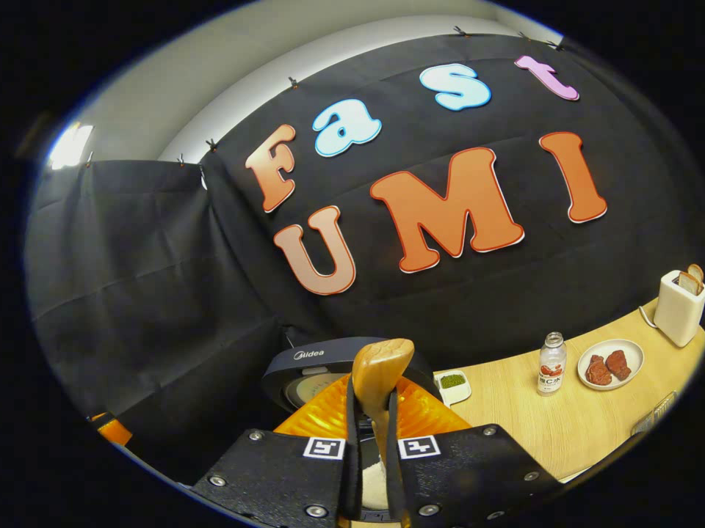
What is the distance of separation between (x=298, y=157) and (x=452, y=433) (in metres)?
0.872

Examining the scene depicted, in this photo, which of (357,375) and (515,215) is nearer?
(357,375)

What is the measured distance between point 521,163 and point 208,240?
118.0 centimetres

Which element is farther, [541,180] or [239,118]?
[239,118]

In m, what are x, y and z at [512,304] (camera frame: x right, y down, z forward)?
(0.461, 0.132, 0.551)

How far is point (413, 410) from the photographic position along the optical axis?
0.279 feet

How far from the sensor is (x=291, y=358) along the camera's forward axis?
0.217 meters

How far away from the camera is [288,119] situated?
0.719 metres

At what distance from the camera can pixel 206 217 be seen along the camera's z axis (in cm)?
91.9

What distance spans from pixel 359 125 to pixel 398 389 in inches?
30.33

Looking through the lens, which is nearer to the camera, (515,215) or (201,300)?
(515,215)

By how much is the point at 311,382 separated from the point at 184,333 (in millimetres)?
646

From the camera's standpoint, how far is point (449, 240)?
591 mm

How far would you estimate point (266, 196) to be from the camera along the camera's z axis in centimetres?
81.6

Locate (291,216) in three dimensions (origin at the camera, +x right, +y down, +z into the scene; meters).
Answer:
(-0.220, -0.191, 0.797)

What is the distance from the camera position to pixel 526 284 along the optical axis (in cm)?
52.2

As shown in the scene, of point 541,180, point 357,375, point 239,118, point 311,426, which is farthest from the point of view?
point 239,118

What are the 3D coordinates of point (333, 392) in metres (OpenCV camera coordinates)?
(-0.011, 0.076, 0.104)

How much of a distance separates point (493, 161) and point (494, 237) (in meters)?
0.238

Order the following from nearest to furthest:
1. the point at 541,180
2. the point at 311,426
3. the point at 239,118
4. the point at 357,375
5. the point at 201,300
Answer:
the point at 311,426, the point at 357,375, the point at 541,180, the point at 201,300, the point at 239,118

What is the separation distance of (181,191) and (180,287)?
537mm

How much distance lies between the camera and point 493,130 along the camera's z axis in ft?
1.496

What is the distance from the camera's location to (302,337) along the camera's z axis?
3.198ft
